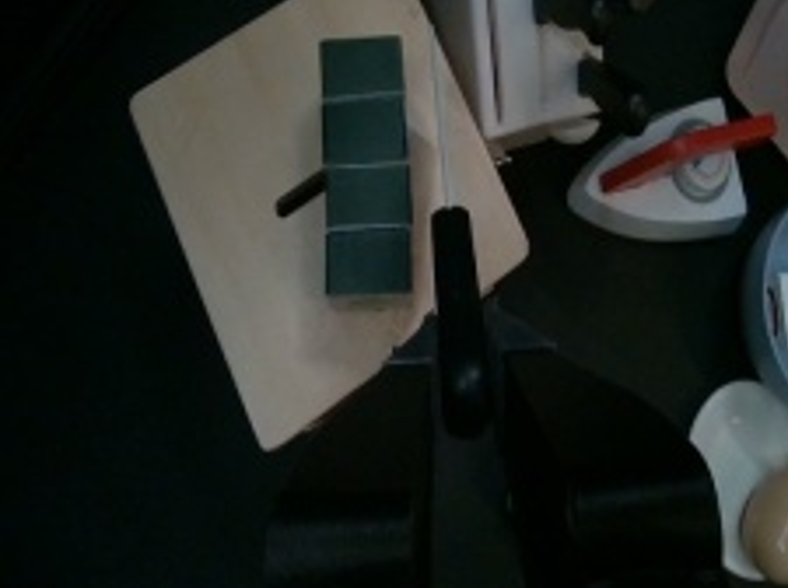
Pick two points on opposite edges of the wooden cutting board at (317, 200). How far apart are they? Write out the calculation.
True size ≈ 14.4 cm
Opposite edges: (186, 260), (473, 129)
Apparent size = √((473 − 186)² + (260 − 129)²) = 315 px
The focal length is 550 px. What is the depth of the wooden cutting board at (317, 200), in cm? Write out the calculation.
Distance from the camera = focal length × true size ÷ apparent size = 550 × 14.4 ÷ 315 = 25.1 cm
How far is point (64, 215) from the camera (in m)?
0.357
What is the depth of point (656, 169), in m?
0.341
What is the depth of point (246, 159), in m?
0.263
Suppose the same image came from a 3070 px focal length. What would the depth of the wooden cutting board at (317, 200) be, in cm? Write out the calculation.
Distance from the camera = focal length × true size ÷ apparent size = 3070 × 14.4 ÷ 315 = 140.3 cm
